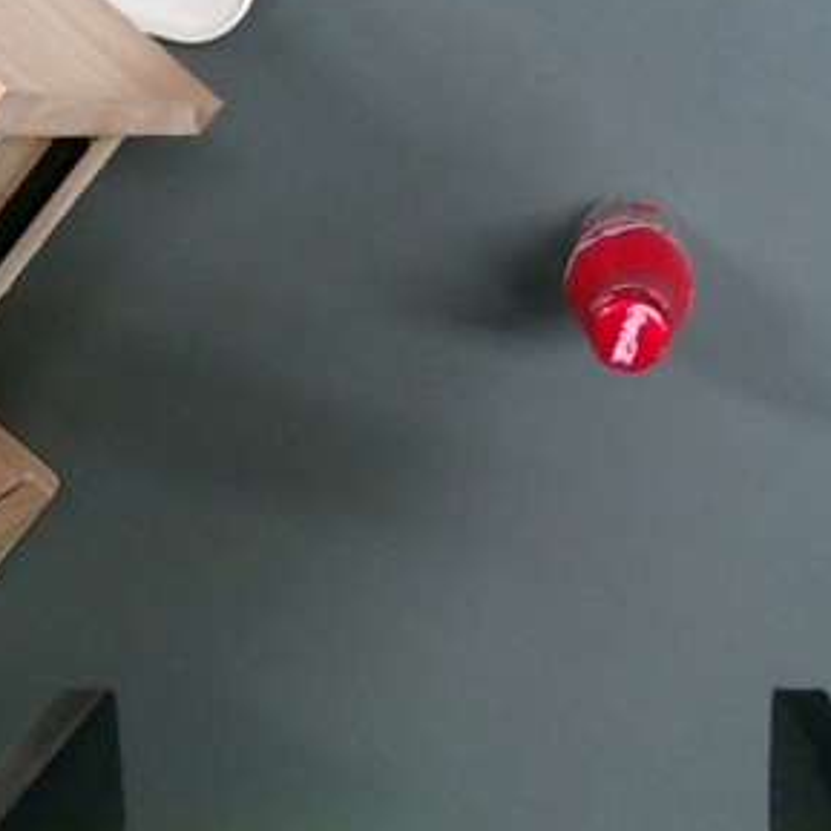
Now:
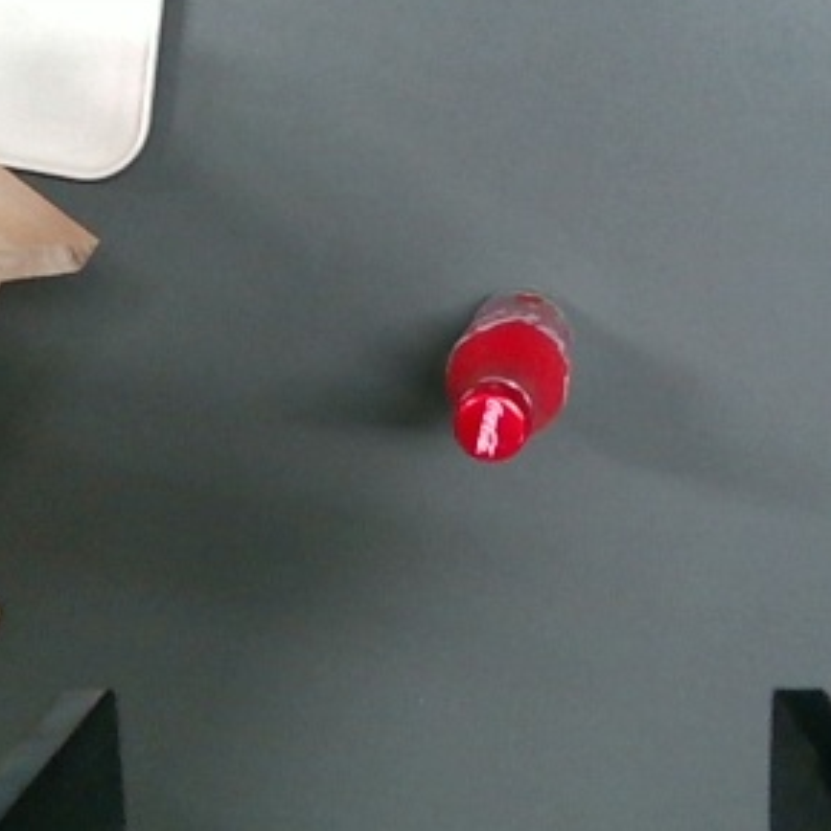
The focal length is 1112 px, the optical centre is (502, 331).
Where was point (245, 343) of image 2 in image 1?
[336, 229]
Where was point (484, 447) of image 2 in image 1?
[620, 355]
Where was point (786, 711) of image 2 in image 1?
on the gripper
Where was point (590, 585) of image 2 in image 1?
[668, 507]
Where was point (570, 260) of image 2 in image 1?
[685, 171]
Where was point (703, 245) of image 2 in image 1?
[825, 168]
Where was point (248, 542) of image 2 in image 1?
[321, 433]
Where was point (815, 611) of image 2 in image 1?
out of view
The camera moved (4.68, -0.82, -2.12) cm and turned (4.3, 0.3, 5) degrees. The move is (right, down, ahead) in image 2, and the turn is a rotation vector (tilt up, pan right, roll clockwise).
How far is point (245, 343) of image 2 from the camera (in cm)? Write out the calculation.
In image 1: (336, 229)
Lens distortion: small
Corrected for the turn = (336, 229) rotated by (-4.3, -0.3, -5) degrees = (326, 328)
Parallax in x = 326 - 245 = 81 px
Pixels from centre = 326 - 502 = -176 px
Depth = (focal length · move right - pixels from centre · move ahead) / parallax = (1112 · 4.68 - (-176) · (-2.12)) / 81 = (5204.16 - 373.12) / 81 = 4831.04 / 81 = 59.6 cm
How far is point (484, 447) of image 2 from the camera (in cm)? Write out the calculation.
In image 1: (620, 355)
Lens distortion: small
Corrected for the turn = (620, 355) rotated by (-4.3, -0.3, -5) degrees = (620, 428)
Parallax in x = 620 - 484 = 136 px
Pixels from centre = 620 - 502 = 118 px
Depth = (focal length · move right - pixels from centre · move ahead) / parallax = (1112 · 4.68 - 118 · (-2.12)) / 136 = (5204.16 - (-250.16)) / 136 = 5454.32 / 136 = 40.1 cm
